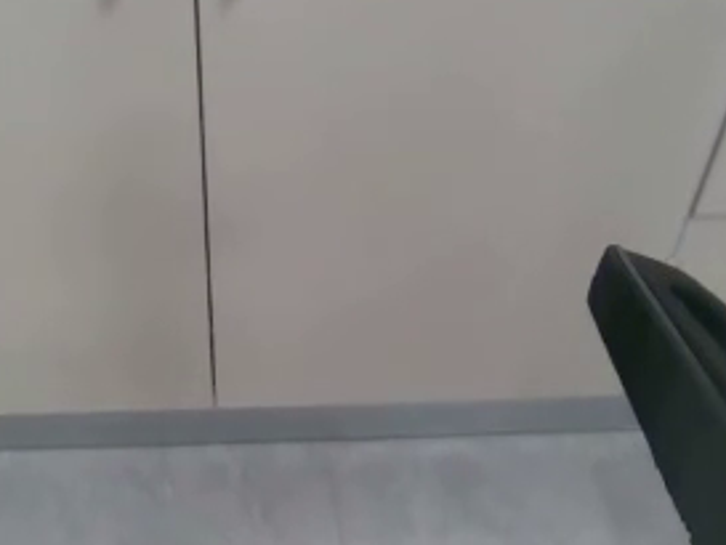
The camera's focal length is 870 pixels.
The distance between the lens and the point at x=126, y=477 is 94 centimetres.
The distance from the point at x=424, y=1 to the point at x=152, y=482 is 59 centimetres.
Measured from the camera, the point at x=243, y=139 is 69 centimetres away.
